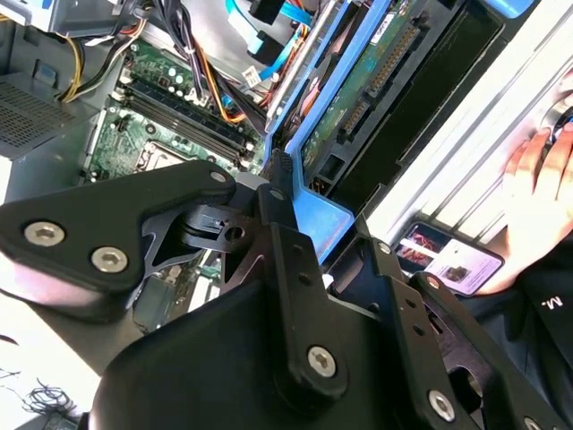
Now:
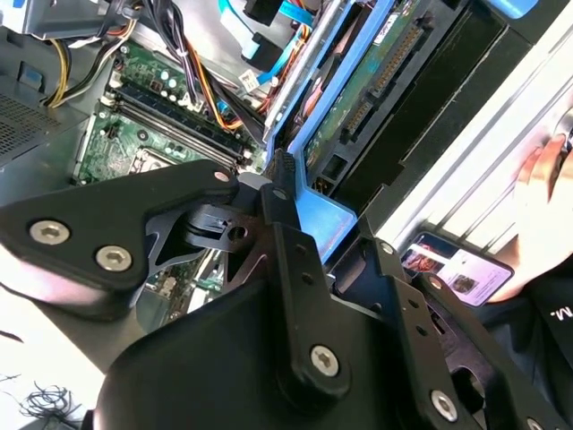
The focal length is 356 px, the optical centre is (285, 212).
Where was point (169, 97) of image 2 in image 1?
[176, 92]
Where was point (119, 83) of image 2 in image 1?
[129, 79]
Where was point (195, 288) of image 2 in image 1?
[199, 276]
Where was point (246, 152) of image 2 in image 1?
[249, 145]
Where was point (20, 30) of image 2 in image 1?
[46, 29]
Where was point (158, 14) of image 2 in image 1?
[168, 15]
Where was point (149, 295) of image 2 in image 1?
[155, 282]
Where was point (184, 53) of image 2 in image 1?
[192, 50]
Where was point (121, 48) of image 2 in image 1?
[131, 46]
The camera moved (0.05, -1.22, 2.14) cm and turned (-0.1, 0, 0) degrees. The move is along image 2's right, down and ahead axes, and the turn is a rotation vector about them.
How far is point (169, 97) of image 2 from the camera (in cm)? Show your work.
In image 1: (176, 92)
Lens distortion: small
With the camera's turn undone = (176, 92) rotated by (0.1, 0, 0) degrees = (176, 91)
Disparity in x = 176 - 169 = 7 px, too small to triangulate
Estimated depth ≈ 35.2 cm
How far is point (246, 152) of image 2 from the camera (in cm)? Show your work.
In image 1: (249, 145)
Lens distortion: small
With the camera's turn undone = (249, 145) rotated by (0.1, 0, 0) degrees = (249, 144)
Disparity in y = 144 - 152 = -8 px, too small to triangulate
Estimated depth ≈ 36.4 cm
